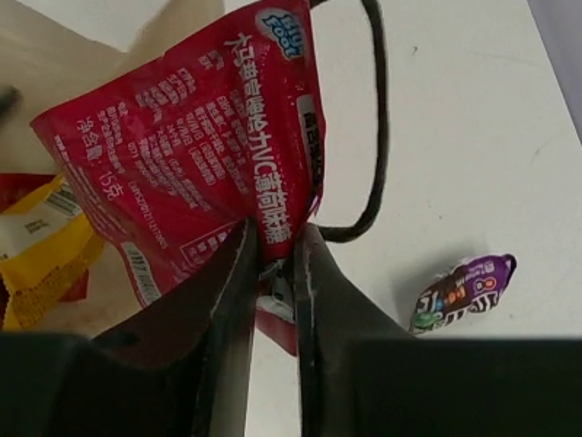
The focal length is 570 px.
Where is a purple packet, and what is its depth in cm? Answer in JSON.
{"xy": [473, 286], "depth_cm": 47.9}
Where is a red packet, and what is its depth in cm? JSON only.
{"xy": [202, 140], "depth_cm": 13.9}
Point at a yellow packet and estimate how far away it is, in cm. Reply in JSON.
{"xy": [41, 243], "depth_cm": 28.5}
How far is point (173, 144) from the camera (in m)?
0.14
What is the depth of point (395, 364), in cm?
3.3
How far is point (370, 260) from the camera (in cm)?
47.0
